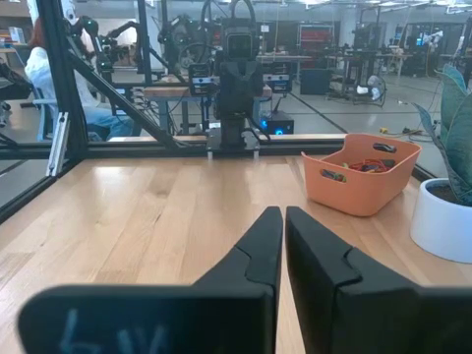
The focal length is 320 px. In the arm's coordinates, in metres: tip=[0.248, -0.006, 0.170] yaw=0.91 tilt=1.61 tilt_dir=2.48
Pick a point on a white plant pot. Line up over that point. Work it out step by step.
White plant pot: at (455, 230)
Where the gripper would land: below the picture
Offset right in the picture ≈ 0.228 m
Offset up in the picture ≈ 0.233 m
Picture right, in the arm's axes = (cos(yaw), sin(yaw)) = (cos(0.91), sin(0.91)) = (0.614, 0.790)
Picture up, in the arm's axes = (-sin(yaw), cos(yaw)) = (-0.790, 0.614)
Move = offset right * picture right + offset up * picture up = 0.228 * (0.614, 0.790) + 0.233 * (-0.790, 0.614) = (-0.044, 0.323) m
Goal = tip + move = (0.248, -0.006) + (-0.044, 0.323) = (0.204, 0.317) m
Length of the move = sqrt((-0.044)^2 + 0.323^2) = 0.326 m
Lined up already (within 0.02 m)? 0.326 >= 0.02, so no
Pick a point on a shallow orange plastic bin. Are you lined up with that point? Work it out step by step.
Shallow orange plastic bin: at (357, 196)
Where the gripper would land: below the picture
Offset right in the picture ≈ 0.148 m
Offset up in the picture ≈ 0.342 m
Picture right, in the arm's axes = (cos(yaw), sin(yaw)) = (cos(0.91), sin(0.91)) = (0.614, 0.790)
Picture up, in the arm's axes = (-sin(yaw), cos(yaw)) = (-0.790, 0.614)
Move = offset right * picture right + offset up * picture up = 0.148 * (0.614, 0.790) + 0.342 * (-0.790, 0.614) = (-0.179, 0.327) m
Goal = tip + move = (0.248, -0.006) + (-0.179, 0.327) = (0.069, 0.321) m
Length of the move = sqrt((-0.179)^2 + 0.327^2) = 0.373 m
Lined up (within 0.02 m)? 0.373 >= 0.02, so no
